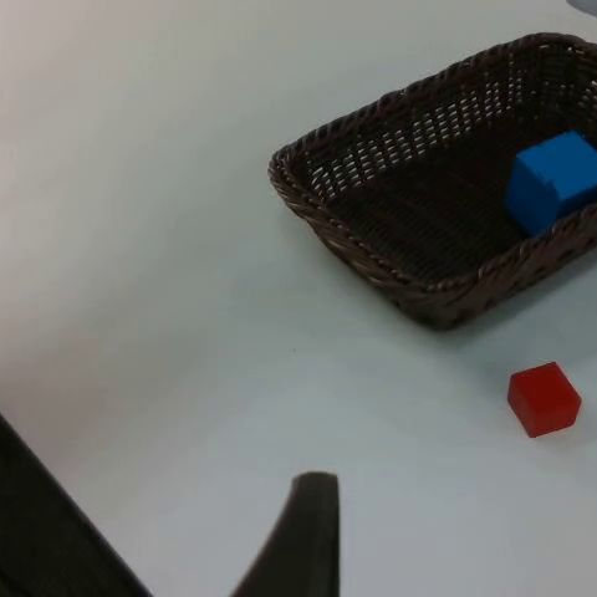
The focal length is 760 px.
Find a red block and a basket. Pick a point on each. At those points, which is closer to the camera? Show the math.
Red block: pixel (542, 397), depth ~ 43.9 cm
Basket: pixel (398, 183), depth ~ 59.1 cm
Compare the depths: 43.9 < 59.1
Answer: red block
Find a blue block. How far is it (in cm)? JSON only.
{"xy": [561, 174], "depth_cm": 50.5}
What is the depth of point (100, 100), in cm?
71.5
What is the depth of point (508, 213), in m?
0.565
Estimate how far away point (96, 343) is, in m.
0.517
